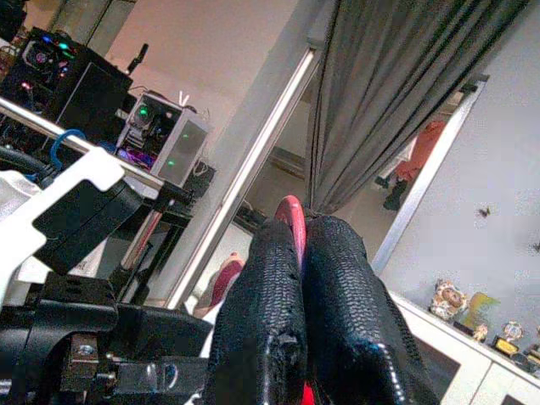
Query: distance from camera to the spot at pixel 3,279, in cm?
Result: approx. 11.9 cm
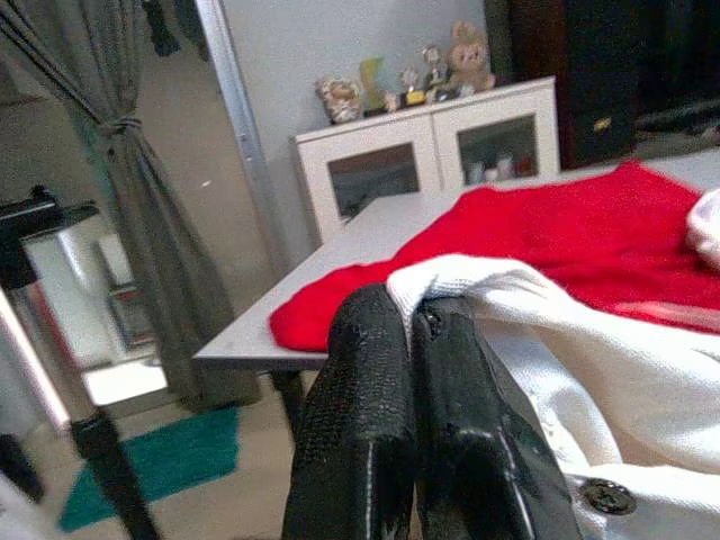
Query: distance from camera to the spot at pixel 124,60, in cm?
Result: approx. 121.3 cm
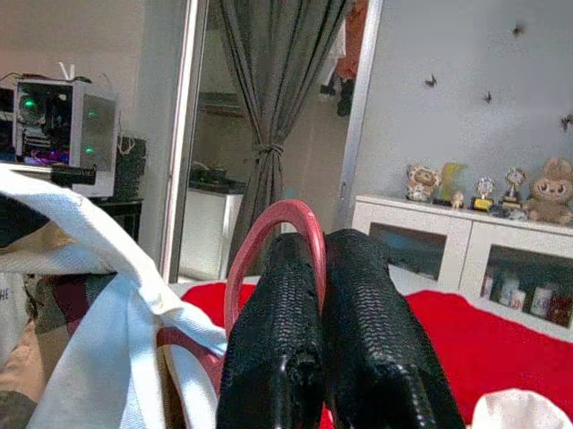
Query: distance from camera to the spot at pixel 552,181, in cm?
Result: approx. 124.3 cm
